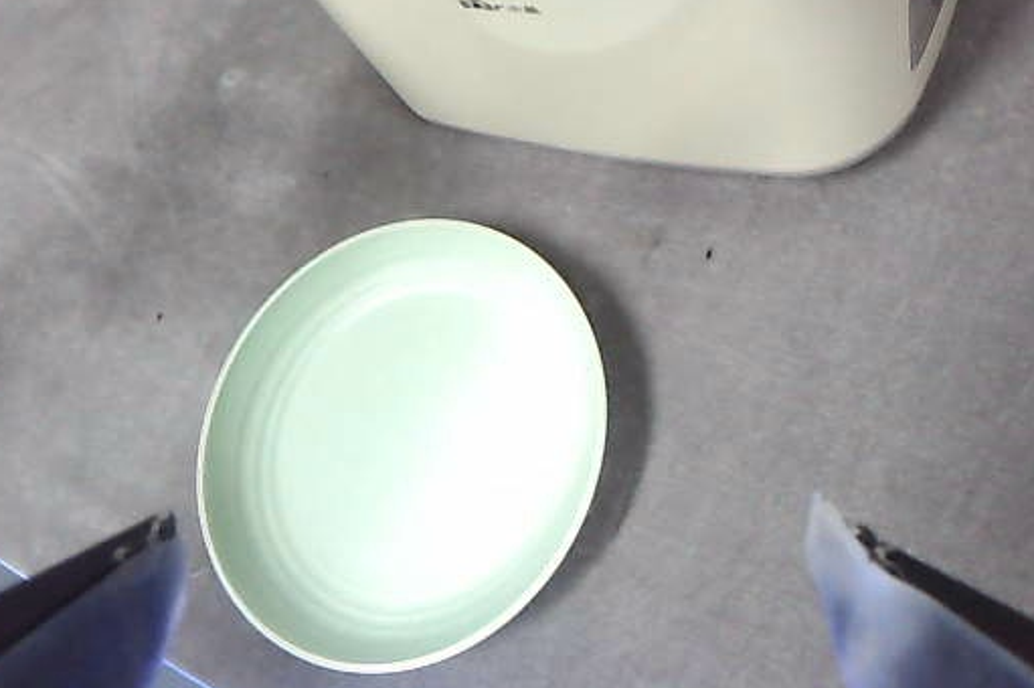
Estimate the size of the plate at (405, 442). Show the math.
Actual span ≈ 19.8 cm
Edges: (292, 652), (514, 238)
Span in pixels = √((514 − 292)² + (652 − 238)²) = 470 px
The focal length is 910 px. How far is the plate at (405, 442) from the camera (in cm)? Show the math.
Distance = focal length × actual span ÷ span in pixels = 910 × 19.8 ÷ 470 = 38.3 cm
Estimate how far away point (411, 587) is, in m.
0.387
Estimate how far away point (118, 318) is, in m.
0.516
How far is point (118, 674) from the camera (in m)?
0.109
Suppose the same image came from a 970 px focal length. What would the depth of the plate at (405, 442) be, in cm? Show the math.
Distance = focal length × actual span ÷ span in pixels = 970 × 19.8 ÷ 470 = 40.9 cm
